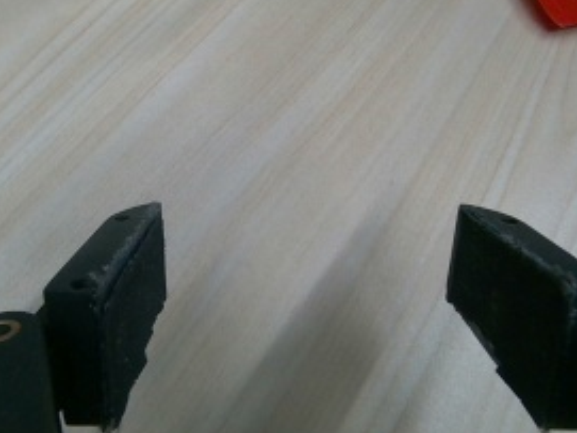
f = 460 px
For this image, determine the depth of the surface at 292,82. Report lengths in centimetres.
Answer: 15.3
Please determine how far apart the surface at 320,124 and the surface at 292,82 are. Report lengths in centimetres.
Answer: 1.8
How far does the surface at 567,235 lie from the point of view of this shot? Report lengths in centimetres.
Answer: 14.7
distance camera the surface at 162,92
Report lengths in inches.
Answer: 5.7
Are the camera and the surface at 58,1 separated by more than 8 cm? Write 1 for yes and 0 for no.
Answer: 1
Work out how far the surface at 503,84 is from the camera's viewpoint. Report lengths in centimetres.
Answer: 16.6
